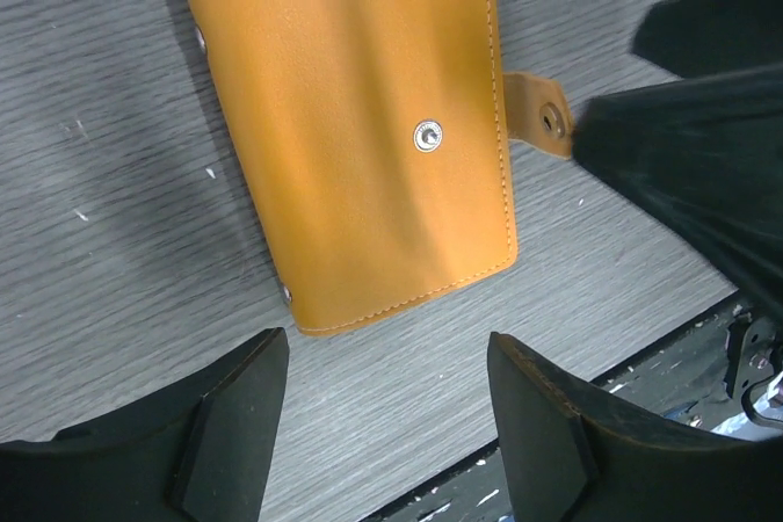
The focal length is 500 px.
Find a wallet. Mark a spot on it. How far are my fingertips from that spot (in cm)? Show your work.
Where the fingertips would meet: at (383, 341), depth: about 14.9 cm
Wallet: at (375, 107), depth: about 13.0 cm
Ahead = object depth - fingertip depth = 13.0 - 14.9 = -1.9 cm
Right of the fingertips: about -0.2 cm
Down from the fingertips: about -6.3 cm
Distance = sqrt(ahead^2 + right^2 + down^2) = sqrt((-1.9)^2 + (-0.2)^2 + (-6.3)^2) = 6.6 cm
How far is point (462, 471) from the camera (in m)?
0.249
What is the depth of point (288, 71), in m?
0.119
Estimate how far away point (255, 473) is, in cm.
11.7
